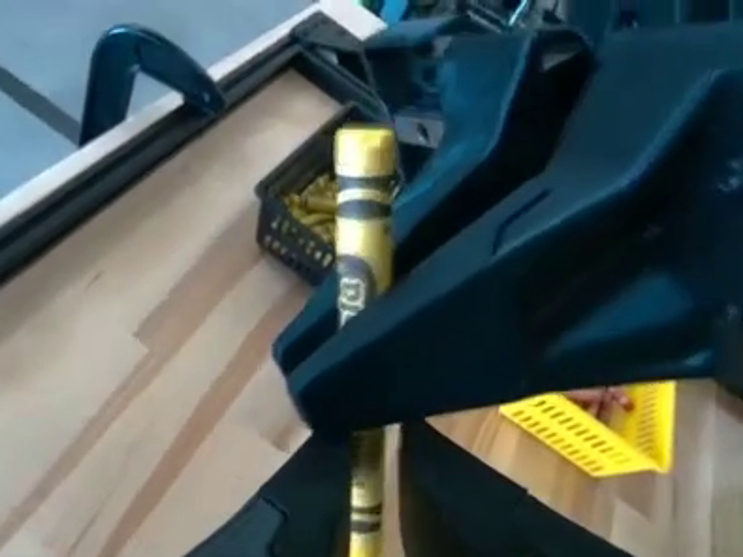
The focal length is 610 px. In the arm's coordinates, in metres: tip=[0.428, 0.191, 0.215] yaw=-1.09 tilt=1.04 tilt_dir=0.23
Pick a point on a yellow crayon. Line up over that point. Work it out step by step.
Yellow crayon: at (363, 142)
Going straight down, the gripper lands at: (379, 450)
Offset right in the picture: about -0.021 m
Offset up in the picture: about 0.028 m
Picture right, in the arm's axes = (cos(yaw), sin(yaw)) = (cos(-1.09), sin(-1.09)) = (0.462, -0.887)
Picture up, in the arm's axes = (-sin(yaw), cos(yaw)) = (0.887, 0.462)
Move = offset right * picture right + offset up * picture up = -0.021 * (0.462, -0.887) + 0.028 * (0.887, 0.462) = (0.015, 0.032) m
New position = tip + move = (0.428, 0.191) + (0.015, 0.032) = (0.443, 0.223) m
Distance to move = sqrt(0.015^2 + 0.032^2) = 0.035 m
Already lined up (within 0.02 m)? 0.035 >= 0.02, so no
